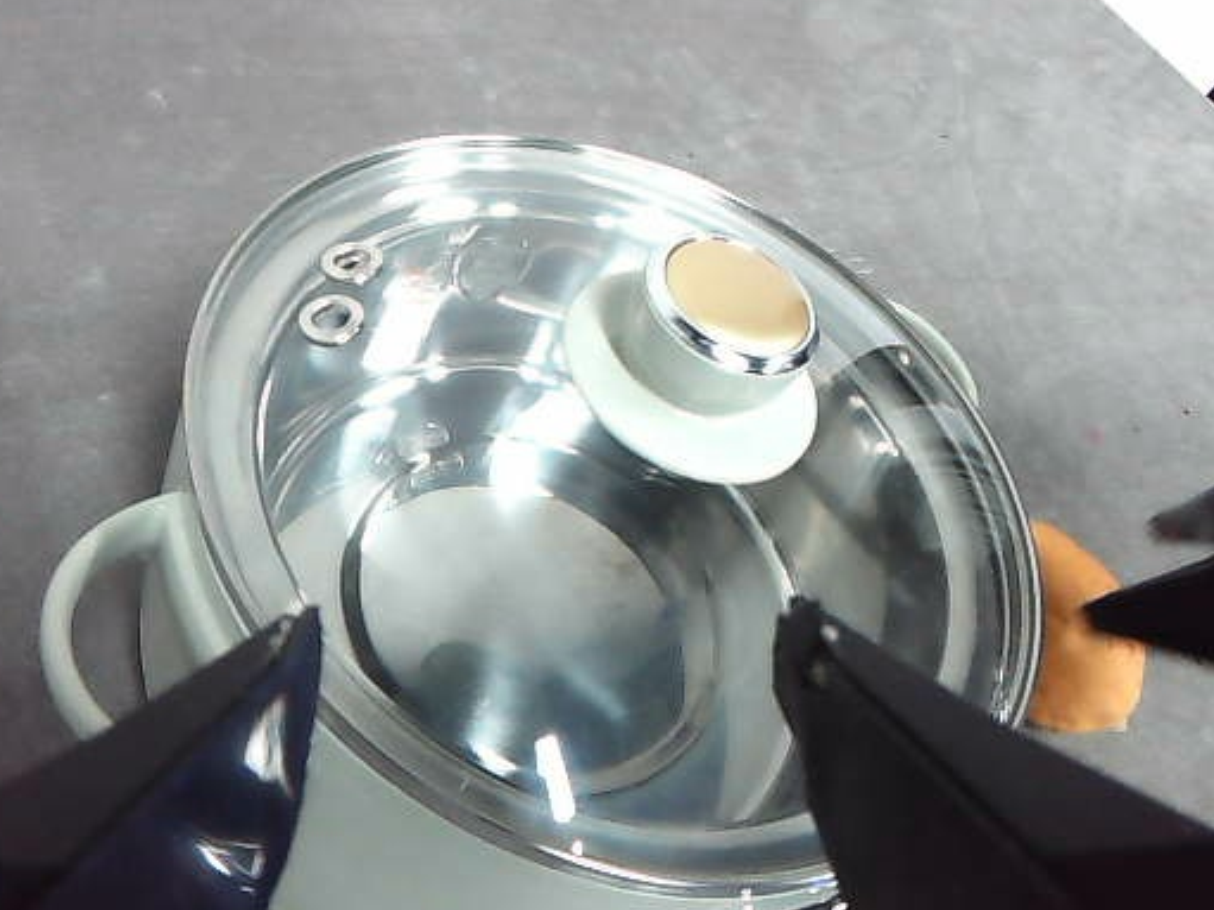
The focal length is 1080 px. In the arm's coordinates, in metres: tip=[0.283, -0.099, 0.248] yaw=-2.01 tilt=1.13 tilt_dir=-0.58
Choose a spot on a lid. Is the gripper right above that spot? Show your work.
Lid: pixel (552, 609)
Where the gripper would land: below the image
Gap right in the image ≈ 0.063 m
Gap up in the image ≈ 0.148 m
Image right, in the arm's axes = (cos(yaw), sin(yaw)) = (cos(-2.01), sin(-2.01)) = (-0.425, -0.905)
Image up, in the arm's axes = (-sin(yaw), cos(yaw)) = (0.905, -0.425)
Move = gap right · image right + gap up · image up = 0.063 · (-0.425, -0.905) + 0.148 · (0.905, -0.425) = (0.107, -0.120) m
New position = tip + move = (0.283, -0.099) + (0.107, -0.120) = (0.390, -0.219) m
Distance to move = √(0.107² + (-0.120)²) = 0.161 m
Lined up (within 0.02 m)? 0.161 ≥ 0.02, so no
